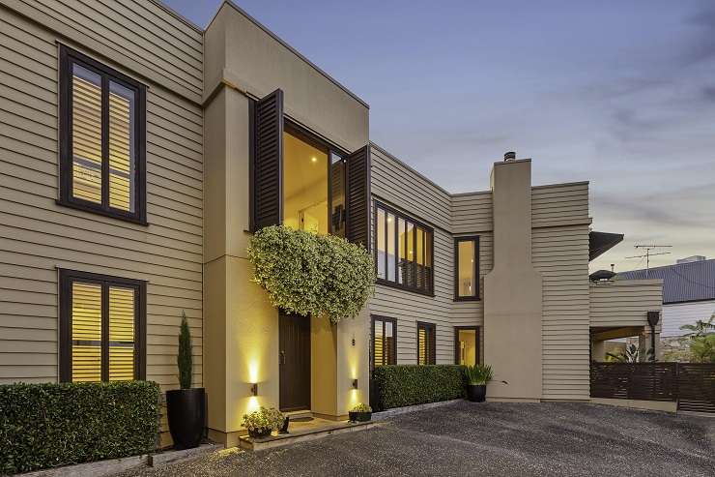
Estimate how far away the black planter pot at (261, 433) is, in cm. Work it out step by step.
Edges: (247, 432), (272, 432)
Physical size ≈ 33.5 cm
Size in the image = 272 − 247 = 25 px
Focal length ≈ 500 px
Depth = focal length × physical size / size in the image = 500 × 33.5 / 25 = 670.0 cm
